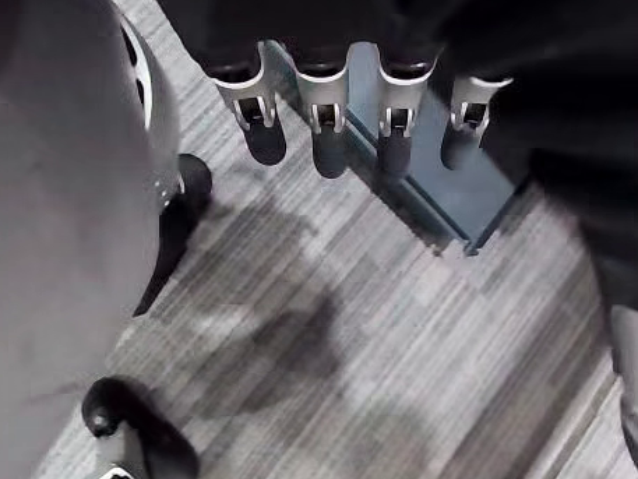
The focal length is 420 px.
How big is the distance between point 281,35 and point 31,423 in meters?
0.14

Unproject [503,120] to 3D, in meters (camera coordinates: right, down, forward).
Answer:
(0.035, -0.022, 0.079)

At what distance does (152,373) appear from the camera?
1.926ft

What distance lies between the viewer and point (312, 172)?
0.64 metres

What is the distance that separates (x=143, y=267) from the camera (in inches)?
7.12

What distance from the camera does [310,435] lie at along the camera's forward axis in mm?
626

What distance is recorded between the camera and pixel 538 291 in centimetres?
71.7

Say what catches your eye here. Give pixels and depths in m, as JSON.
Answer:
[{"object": "floor", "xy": [380, 400], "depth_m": 0.650}]

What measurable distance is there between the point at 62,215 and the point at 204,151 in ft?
1.62

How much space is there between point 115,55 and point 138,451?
46.9 cm

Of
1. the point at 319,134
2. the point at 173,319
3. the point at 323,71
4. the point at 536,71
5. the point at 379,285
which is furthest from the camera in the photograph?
the point at 379,285

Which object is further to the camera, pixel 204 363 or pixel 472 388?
pixel 472 388

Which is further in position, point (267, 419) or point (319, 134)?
point (267, 419)

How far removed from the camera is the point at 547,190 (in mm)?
82

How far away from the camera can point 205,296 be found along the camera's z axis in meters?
0.60

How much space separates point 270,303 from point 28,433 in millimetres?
481

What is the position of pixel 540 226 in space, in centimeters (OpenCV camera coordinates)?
(39.7, -2.4, 72.0)

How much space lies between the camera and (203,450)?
23.41 inches
